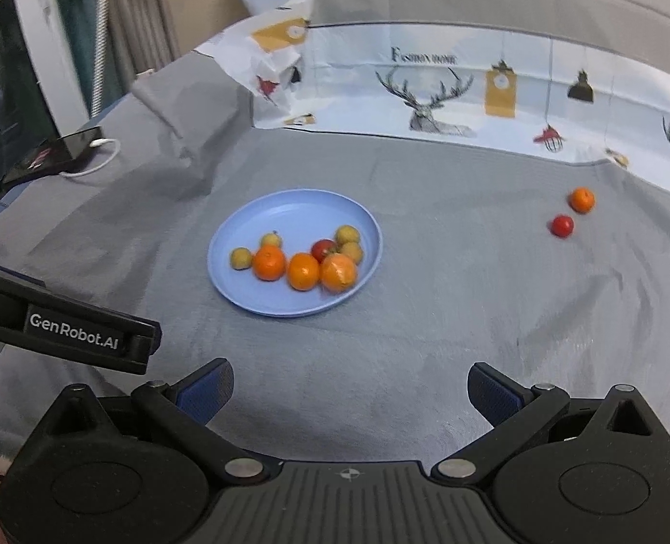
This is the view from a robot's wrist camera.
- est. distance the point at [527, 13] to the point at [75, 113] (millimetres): 1243
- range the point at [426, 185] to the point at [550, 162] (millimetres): 243
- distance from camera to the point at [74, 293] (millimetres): 303
